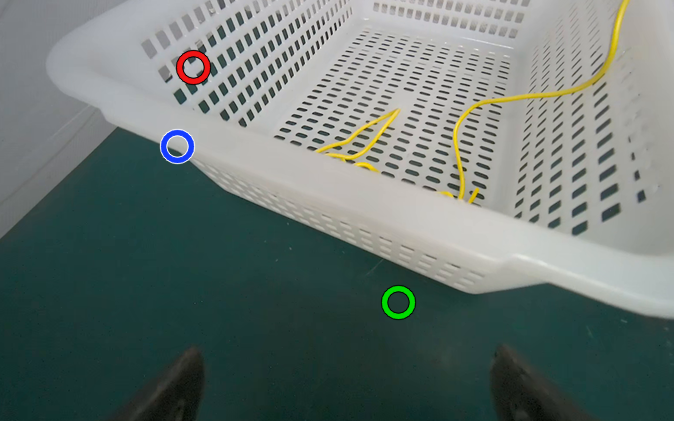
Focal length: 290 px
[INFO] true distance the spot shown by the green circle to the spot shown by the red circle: 18.1cm.
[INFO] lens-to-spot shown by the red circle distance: 18.0cm.
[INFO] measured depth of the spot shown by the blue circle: 9.8cm.
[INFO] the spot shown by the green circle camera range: 16.8cm.
